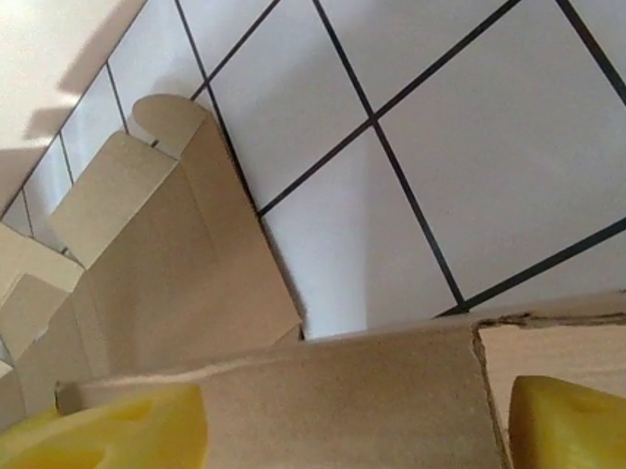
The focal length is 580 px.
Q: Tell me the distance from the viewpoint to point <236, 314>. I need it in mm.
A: approx. 356 millimetres
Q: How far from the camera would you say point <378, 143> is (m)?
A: approx. 0.279 metres
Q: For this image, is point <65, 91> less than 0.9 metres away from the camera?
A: yes
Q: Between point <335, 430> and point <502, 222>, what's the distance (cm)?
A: approx. 15.8 centimetres
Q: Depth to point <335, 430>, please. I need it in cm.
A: approx. 10.2 centimetres
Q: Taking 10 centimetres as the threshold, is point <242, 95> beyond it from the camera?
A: yes
